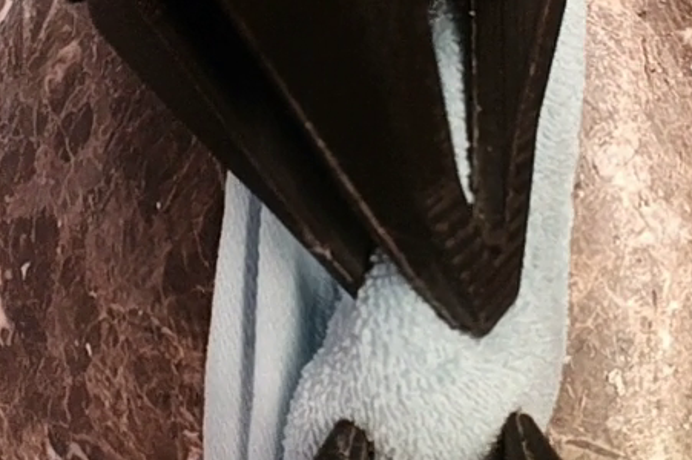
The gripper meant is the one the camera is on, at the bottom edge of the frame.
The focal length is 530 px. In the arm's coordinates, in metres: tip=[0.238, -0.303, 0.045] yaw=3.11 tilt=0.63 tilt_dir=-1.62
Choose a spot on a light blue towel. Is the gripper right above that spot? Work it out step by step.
Light blue towel: pixel (338, 362)
Spot straight below the gripper: (435, 440)
Error right in the picture ≈ -0.018 m
Error up in the picture ≈ 0.017 m
Picture right, in the arm's axes = (cos(yaw), sin(yaw)) = (cos(3.11), sin(3.11)) = (-1.000, 0.032)
Picture up, in the arm's axes = (-sin(yaw), cos(yaw)) = (-0.032, -1.000)
Move = error right * picture right + error up * picture up = -0.018 * (-1.000, 0.032) + 0.017 * (-0.032, -1.000) = (0.017, -0.018) m
Target = tip + move = (0.238, -0.303) + (0.017, -0.018) = (0.255, -0.321) m
Distance to move = sqrt(0.017^2 + (-0.018)^2) = 0.025 m
Lined up (within 0.02 m)? 0.025 >= 0.02, so no
